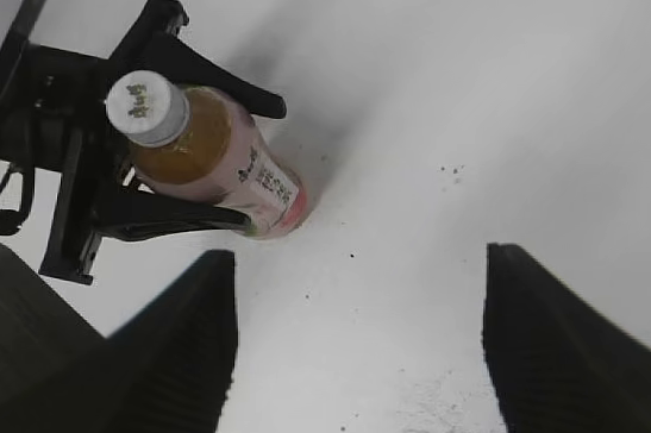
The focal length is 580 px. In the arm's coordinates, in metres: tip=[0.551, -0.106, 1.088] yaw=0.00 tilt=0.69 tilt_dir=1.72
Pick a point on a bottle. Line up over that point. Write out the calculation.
Bottle: at (227, 151)
Spot straight below the gripper: (406, 313)
Gap right in the image ≈ -0.079 m
Gap up in the image ≈ 0.075 m
Image right, in the arm's axes = (cos(yaw), sin(yaw)) = (cos(0.00), sin(0.00)) = (1.000, 0.000)
Image up, in the arm's axes = (-sin(yaw), cos(yaw)) = (0.000, 1.000)
Move = gap right × image right + gap up × image up = -0.079 × (1.000, 0.000) + 0.075 × (0.000, 1.000) = (-0.079, 0.075) m
Goal = tip + move = (0.551, -0.106) + (-0.079, 0.075) = (0.472, -0.031) m
Length of the move = √((-0.079)² + 0.075²) = 0.109 m
Already lined up (within 0.02 m)? 0.109 ≥ 0.02, so no
